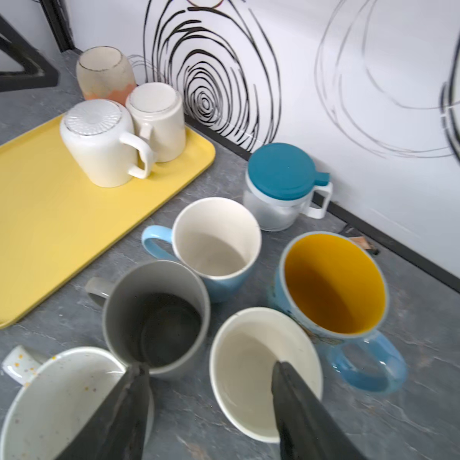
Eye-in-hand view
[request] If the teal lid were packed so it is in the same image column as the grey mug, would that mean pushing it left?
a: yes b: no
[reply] a
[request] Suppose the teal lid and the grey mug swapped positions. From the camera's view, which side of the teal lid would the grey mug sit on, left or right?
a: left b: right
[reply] b
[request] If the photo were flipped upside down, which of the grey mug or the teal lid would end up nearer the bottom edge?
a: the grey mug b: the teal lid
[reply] b
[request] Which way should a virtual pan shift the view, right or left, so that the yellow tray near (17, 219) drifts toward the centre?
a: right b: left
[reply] b
